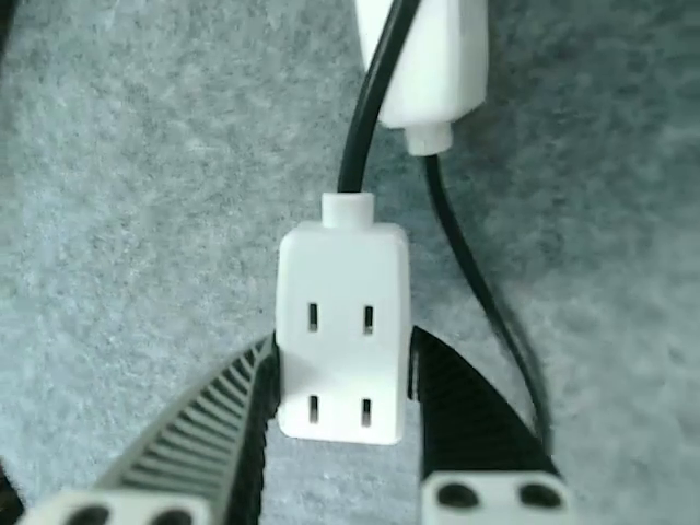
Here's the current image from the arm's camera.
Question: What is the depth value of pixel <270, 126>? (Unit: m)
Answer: About 0.152 metres

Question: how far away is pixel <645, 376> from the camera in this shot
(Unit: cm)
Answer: About 12.9 centimetres

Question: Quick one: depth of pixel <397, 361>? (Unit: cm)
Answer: About 11.6 centimetres

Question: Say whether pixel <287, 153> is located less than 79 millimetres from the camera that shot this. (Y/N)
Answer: N

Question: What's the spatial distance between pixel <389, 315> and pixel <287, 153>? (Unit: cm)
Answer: About 6.7 centimetres

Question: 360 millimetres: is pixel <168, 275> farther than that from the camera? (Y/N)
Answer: N

